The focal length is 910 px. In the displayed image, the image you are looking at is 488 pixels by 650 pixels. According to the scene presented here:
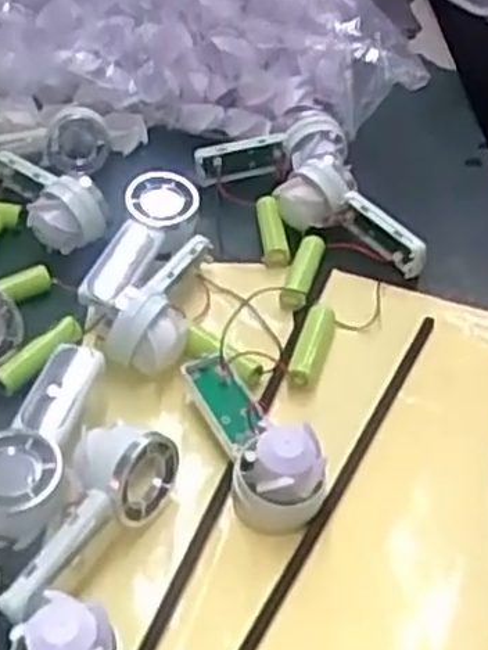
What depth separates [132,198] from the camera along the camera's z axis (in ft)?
1.62

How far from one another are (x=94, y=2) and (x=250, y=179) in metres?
0.17

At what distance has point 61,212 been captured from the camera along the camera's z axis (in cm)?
49.0

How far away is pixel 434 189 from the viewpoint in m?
0.56

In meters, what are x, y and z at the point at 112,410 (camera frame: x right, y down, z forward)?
(-0.064, 0.042, 0.447)

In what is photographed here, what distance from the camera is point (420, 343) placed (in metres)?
0.46

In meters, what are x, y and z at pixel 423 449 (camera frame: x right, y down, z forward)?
(0.083, 0.058, 0.424)

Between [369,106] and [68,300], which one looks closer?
[68,300]

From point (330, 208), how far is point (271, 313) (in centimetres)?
7.6

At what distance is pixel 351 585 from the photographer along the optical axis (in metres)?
0.38

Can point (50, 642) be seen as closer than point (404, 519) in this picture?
Yes

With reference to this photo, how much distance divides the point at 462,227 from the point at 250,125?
0.495 feet

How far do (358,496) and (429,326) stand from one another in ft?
0.37

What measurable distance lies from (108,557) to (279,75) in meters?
0.35

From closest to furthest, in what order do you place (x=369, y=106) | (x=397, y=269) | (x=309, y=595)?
1. (x=309, y=595)
2. (x=397, y=269)
3. (x=369, y=106)

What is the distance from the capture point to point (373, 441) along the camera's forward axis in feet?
1.39

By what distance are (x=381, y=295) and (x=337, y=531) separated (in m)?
0.15

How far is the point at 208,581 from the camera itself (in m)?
0.37

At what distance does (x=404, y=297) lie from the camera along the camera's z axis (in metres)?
0.49

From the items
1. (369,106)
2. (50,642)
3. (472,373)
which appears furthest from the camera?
(369,106)

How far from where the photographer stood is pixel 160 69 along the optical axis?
584mm

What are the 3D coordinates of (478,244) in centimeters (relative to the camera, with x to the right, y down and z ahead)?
(13.8, -4.8, 53.6)

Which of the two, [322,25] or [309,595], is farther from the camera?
[322,25]
